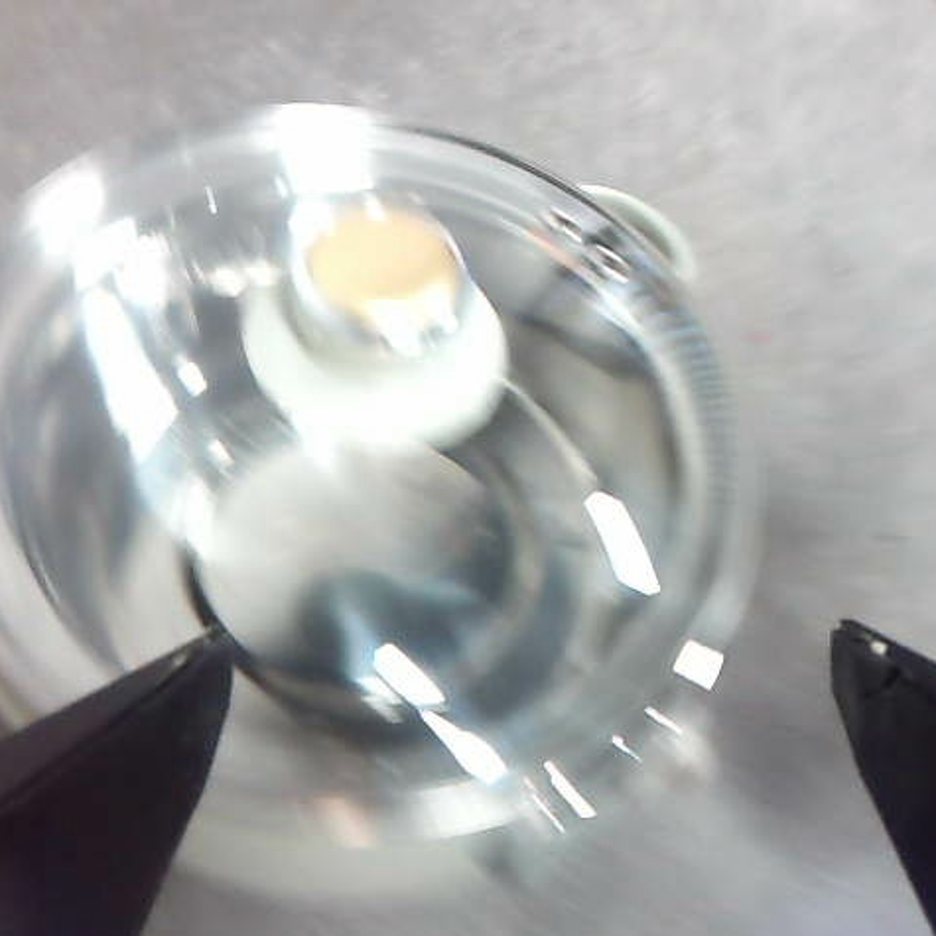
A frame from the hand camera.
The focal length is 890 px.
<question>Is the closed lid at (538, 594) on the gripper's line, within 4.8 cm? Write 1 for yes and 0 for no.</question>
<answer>0</answer>
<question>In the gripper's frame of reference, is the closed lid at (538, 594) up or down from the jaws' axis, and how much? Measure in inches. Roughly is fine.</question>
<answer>4 in down.</answer>
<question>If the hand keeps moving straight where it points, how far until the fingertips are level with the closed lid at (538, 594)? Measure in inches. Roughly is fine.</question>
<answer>8 in forward.</answer>
